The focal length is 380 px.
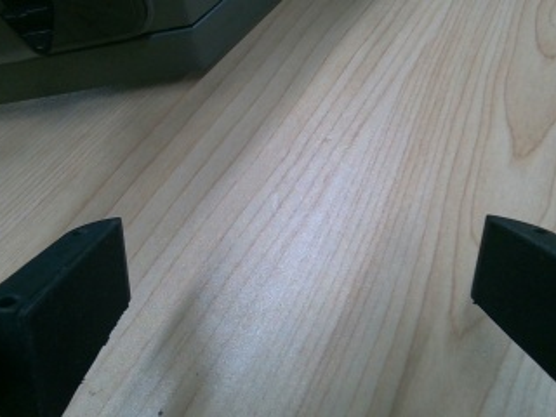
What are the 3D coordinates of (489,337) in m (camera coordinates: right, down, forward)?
(0.046, 0.028, 0.085)

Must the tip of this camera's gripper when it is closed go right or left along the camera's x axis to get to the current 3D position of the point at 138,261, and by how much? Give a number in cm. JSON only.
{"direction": "left", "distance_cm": 4.0}

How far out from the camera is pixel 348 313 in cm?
8.8

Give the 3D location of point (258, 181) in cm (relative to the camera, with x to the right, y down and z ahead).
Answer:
(-0.6, -0.8, 10.7)

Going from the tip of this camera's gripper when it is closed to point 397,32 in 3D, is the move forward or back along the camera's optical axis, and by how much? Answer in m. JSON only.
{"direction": "forward", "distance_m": 0.024}

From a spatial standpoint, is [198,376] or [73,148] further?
[73,148]

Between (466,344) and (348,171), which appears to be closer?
(466,344)

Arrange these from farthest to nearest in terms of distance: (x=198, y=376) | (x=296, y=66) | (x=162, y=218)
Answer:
(x=296, y=66) > (x=162, y=218) > (x=198, y=376)

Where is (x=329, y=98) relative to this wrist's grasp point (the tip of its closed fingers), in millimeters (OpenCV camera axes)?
(13, -43, 9)

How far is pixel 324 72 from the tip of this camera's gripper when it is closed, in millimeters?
57

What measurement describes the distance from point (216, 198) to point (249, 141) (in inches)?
0.87

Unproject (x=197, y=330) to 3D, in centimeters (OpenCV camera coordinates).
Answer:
(-1.9, 2.9, 8.7)

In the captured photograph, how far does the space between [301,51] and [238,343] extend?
10.1 cm

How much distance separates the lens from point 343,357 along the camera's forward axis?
8.4cm

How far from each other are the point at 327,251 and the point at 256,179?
0.095ft

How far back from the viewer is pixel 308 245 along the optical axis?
0.318 ft

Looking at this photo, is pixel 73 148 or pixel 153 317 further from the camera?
pixel 73 148

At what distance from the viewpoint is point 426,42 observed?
0.134 m

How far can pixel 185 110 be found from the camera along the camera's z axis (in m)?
0.123

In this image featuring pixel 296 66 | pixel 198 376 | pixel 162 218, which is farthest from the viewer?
pixel 296 66

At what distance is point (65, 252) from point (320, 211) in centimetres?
6.2

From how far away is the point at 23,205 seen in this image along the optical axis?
107 millimetres

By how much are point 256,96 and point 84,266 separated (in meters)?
0.083

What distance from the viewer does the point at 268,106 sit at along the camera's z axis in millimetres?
122

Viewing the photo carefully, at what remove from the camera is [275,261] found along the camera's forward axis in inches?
3.74

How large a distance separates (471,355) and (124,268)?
76 millimetres

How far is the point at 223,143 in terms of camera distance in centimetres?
11.5
